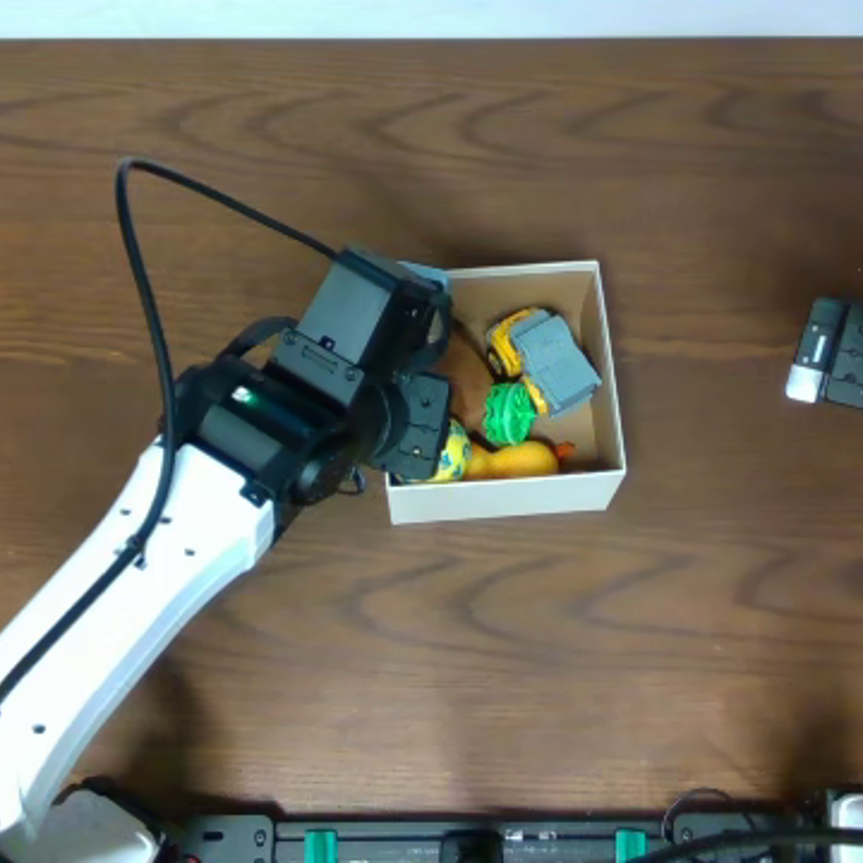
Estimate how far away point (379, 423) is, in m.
0.621
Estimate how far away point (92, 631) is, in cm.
44.0
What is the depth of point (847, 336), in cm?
69.2
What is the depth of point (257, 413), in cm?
50.6
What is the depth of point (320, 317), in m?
0.550
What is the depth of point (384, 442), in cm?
63.9
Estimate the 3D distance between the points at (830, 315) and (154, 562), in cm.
47.6
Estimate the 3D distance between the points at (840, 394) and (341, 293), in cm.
34.2
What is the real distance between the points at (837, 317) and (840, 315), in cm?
0.2
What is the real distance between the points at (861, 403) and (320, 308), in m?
0.361
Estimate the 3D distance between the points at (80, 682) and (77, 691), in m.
0.004
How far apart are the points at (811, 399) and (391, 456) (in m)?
0.282
